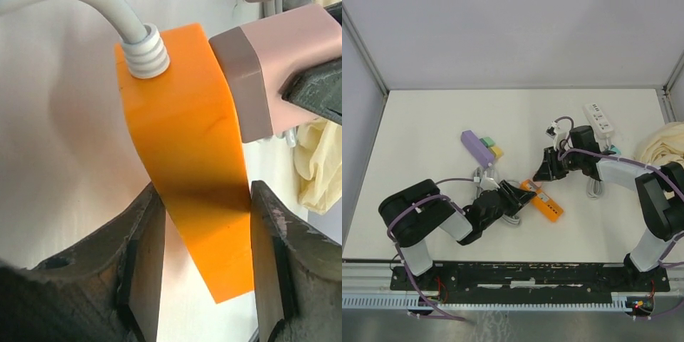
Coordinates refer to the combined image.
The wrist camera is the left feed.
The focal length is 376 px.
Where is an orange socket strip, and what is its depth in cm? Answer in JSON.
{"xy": [191, 150], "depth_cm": 11.2}
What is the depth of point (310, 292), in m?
0.058
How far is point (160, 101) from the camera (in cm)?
10.4
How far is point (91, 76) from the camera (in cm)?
15.1
